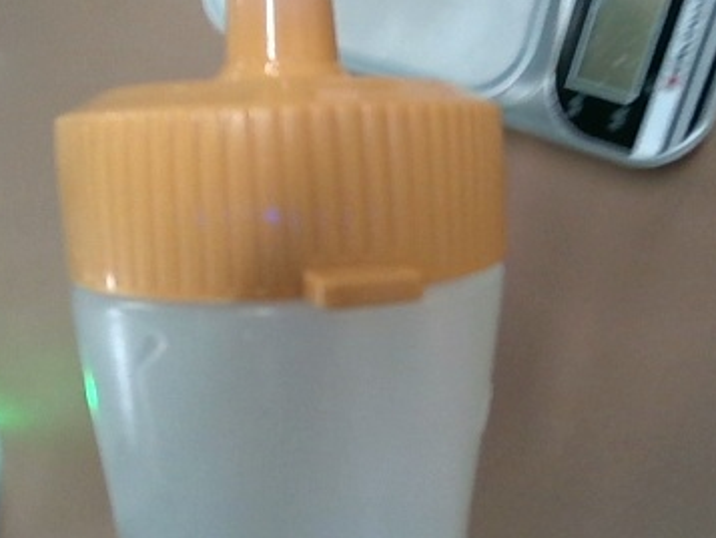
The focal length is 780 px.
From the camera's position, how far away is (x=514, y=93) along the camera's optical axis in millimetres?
242

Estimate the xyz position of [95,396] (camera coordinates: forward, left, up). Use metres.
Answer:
(0.091, 0.030, -0.015)

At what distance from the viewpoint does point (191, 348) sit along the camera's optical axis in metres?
0.080

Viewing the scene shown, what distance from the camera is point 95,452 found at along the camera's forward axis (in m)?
0.465

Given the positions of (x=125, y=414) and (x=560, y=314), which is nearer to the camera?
(x=125, y=414)

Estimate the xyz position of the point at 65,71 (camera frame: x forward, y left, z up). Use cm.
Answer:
(43.4, 16.0, 10.8)

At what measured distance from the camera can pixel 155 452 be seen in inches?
3.37

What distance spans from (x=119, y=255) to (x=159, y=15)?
0.332 metres

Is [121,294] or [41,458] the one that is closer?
[121,294]

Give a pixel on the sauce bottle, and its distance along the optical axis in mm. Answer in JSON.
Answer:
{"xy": [285, 462], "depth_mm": 83}

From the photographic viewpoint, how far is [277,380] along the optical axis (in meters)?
0.080

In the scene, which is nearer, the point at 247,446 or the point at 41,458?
the point at 247,446

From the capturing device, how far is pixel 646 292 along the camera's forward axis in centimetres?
25.3

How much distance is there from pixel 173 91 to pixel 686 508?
0.237 m

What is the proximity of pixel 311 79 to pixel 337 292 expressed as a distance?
0.080 feet

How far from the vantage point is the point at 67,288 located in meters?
0.461

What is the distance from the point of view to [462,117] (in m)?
0.083

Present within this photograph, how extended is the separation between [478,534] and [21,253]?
333 mm
